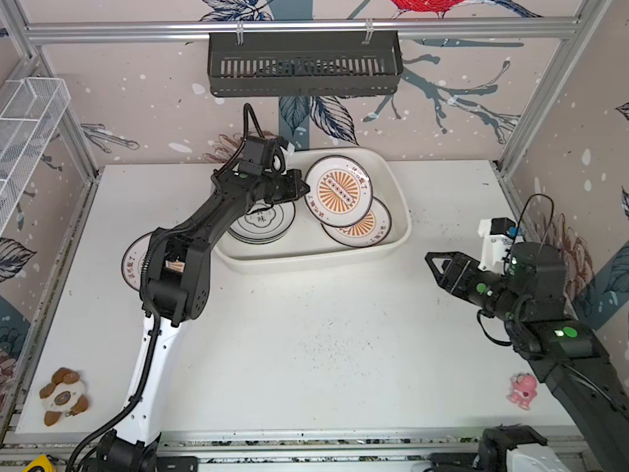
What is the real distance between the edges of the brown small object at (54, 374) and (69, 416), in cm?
8.7
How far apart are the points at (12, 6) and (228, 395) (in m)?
0.895
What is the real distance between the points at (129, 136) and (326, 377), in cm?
80.7
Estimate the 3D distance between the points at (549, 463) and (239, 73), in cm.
86.0
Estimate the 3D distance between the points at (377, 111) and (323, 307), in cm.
53.4
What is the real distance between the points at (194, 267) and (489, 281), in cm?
44.9
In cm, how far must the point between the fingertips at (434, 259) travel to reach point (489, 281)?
13.0
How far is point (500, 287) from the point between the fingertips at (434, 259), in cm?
14.5
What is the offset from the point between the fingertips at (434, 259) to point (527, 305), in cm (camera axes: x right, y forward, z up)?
4.8, -20.8, -3.5
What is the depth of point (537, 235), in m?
1.133
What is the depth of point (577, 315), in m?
0.989
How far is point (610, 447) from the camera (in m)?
0.460
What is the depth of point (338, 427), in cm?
81.3
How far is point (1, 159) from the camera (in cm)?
82.5
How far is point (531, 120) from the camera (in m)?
1.127
